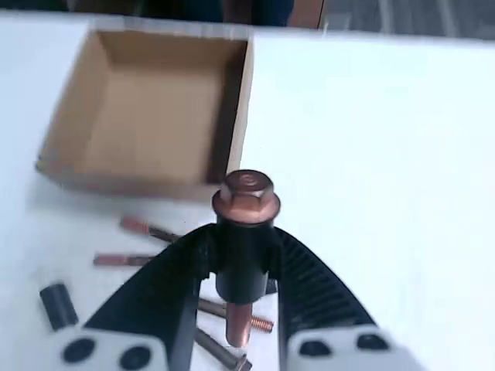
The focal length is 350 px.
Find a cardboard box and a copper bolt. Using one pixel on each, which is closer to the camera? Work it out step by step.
Cardboard box: at (148, 123), depth ≈ 33.5 cm
Copper bolt: at (246, 200), depth ≈ 11.4 cm
Depths: 11.4 < 33.5
Answer: copper bolt
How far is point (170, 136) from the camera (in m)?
0.328
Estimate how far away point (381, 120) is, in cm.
33.2
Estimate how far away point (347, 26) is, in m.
1.318
